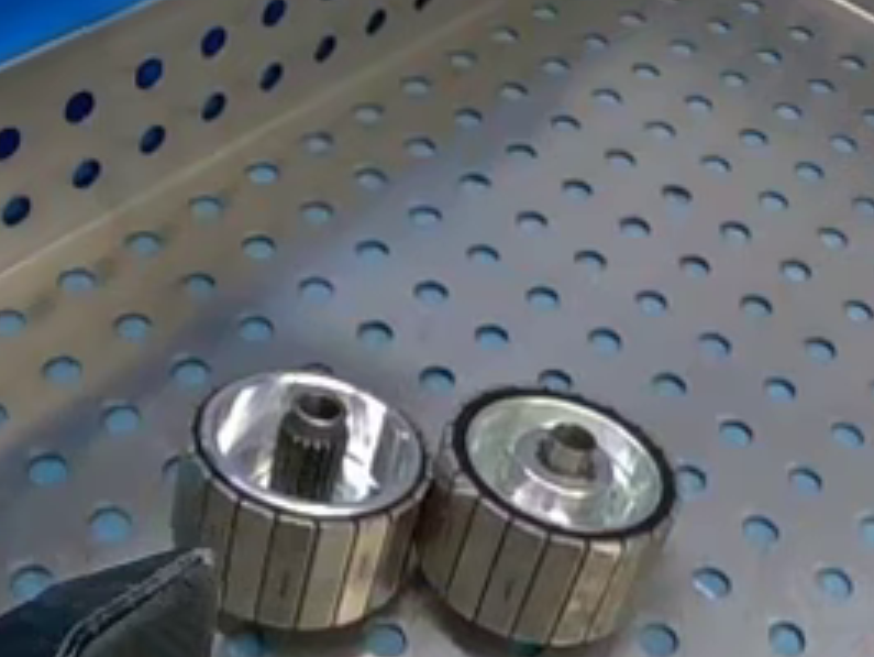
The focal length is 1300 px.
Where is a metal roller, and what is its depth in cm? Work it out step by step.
Location: (549, 516)
Edge pixels: (485, 624), (596, 403)
Apparent size = √((596 − 485)² + (624 − 403)²) = 247 px
Actual size ≈ 3.8 cm
Distance = focal length × actual size ÷ apparent size = 1300 × 3.8 ÷ 247 = 20.0 cm
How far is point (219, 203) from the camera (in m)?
0.243
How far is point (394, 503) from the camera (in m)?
0.180
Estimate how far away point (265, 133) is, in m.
0.254
